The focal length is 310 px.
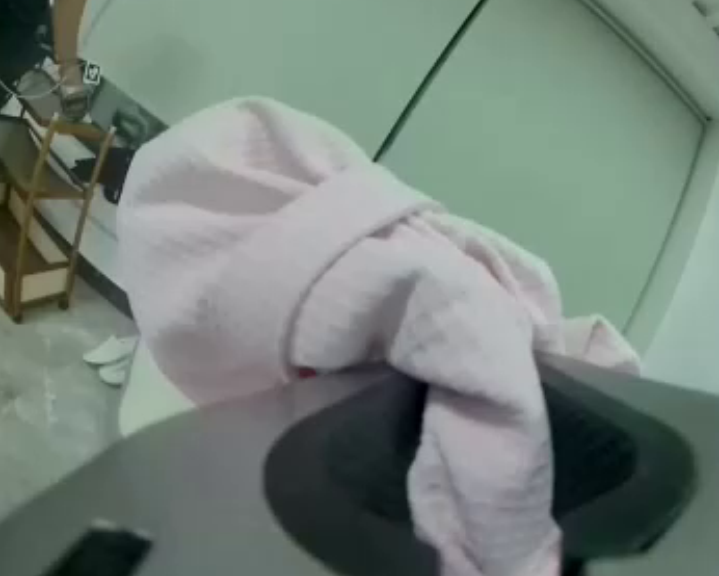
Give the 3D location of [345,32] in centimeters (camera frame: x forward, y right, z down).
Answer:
(113.0, -14.6, -108.5)

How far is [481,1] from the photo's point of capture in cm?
102.1

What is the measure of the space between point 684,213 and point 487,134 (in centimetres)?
142.6

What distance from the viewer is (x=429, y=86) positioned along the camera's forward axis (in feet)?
3.842

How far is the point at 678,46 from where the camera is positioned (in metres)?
0.755

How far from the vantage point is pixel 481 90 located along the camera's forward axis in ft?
3.784

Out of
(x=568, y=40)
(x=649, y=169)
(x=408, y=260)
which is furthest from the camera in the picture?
(x=649, y=169)

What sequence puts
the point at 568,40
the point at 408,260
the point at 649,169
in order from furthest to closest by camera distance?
the point at 649,169 → the point at 568,40 → the point at 408,260

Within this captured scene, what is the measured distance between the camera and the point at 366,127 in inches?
49.05

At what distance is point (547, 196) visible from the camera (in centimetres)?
127.7

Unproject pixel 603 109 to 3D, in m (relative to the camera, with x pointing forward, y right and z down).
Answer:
(1.108, 1.239, -0.912)

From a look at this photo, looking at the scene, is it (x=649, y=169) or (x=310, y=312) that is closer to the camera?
(x=310, y=312)

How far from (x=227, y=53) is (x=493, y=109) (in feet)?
4.106

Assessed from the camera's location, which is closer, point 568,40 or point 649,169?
point 568,40

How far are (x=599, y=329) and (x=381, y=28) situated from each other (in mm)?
1521

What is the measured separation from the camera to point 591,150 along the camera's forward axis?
1.186 meters

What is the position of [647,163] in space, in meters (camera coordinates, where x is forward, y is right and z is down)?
(1.169, 1.603, -0.646)

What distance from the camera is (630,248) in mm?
1328

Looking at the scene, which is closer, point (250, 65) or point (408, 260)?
point (408, 260)

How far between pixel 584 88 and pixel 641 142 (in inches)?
19.83

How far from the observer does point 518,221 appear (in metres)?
1.322

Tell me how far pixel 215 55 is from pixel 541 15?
63.52 inches

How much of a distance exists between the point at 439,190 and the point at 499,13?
3.150ft
